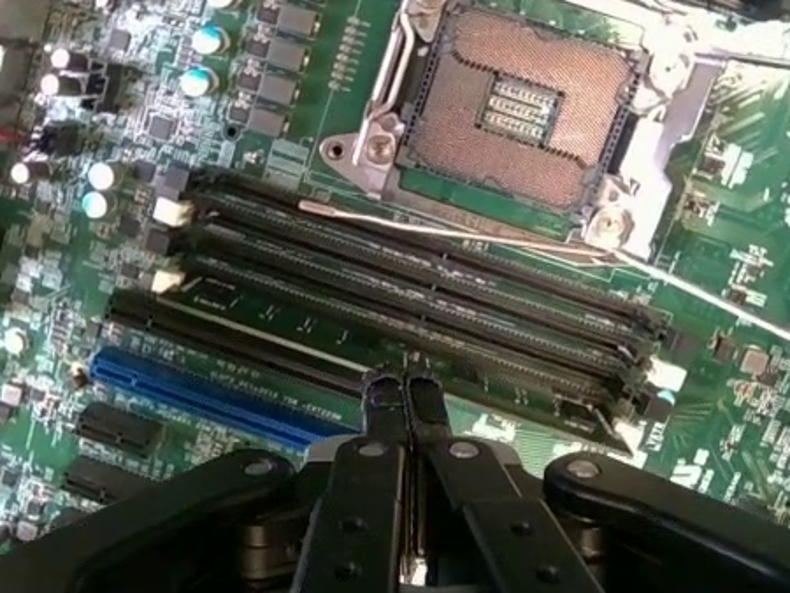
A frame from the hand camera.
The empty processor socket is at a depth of 20 cm.
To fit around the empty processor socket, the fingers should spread 6 cm.
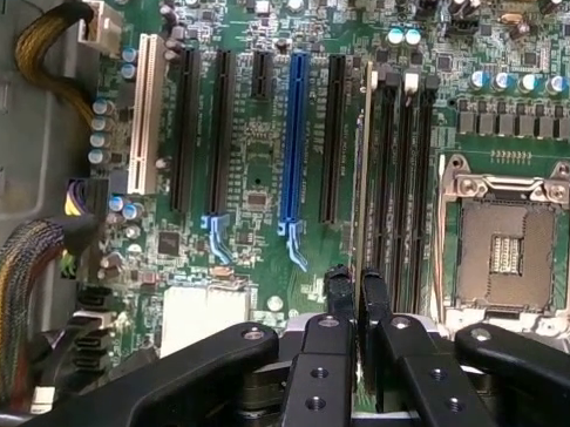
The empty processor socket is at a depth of 24 cm.
